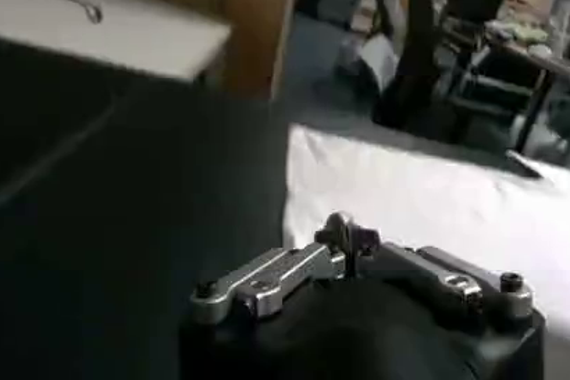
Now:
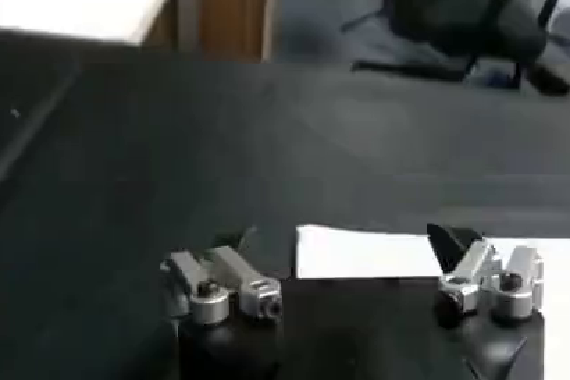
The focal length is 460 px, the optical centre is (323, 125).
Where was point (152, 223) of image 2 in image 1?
[187, 148]
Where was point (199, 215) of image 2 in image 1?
[213, 150]
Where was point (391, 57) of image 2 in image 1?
hidden
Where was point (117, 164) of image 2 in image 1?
[170, 125]
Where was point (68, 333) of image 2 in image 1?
[144, 173]
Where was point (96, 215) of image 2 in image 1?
[158, 140]
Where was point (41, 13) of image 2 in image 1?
[125, 60]
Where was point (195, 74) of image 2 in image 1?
[218, 98]
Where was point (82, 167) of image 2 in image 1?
[151, 122]
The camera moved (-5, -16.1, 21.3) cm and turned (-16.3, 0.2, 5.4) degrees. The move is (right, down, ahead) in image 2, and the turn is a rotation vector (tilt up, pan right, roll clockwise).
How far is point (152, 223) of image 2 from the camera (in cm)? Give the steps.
In image 1: (187, 148)
Lens distortion: small
With the camera's turn undone = (187, 148) rotated by (16.3, -0.2, -5.4) degrees = (179, 29)
Disparity in y = 29 - 223 = -194 px
Pixels from centre = 29 - 125 = -96 px
Depth = (focal length * move down - pixels from centre * move ahead) / disparity = (460 * (-16.1) - (-96) * 21.3) / (-194) = (-7406 - (-2044.8)) / (-194) = -5361.2 / (-194) = 27.6 cm
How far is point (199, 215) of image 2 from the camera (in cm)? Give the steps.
In image 1: (213, 150)
Lens distortion: small
With the camera's turn undone = (213, 150) rotated by (16.3, -0.2, -5.4) degrees = (205, 28)
Disparity in y = 28 - 215 = -187 px
Pixels from centre = 28 - 125 = -97 px
Depth = (focal length * move down - pixels from centre * move ahead) / disparity = (460 * (-16.1) - (-97) * 21.3) / (-187) = (-7406 - (-2066.1)) / (-187) = -5339.9 / (-187) = 28.6 cm
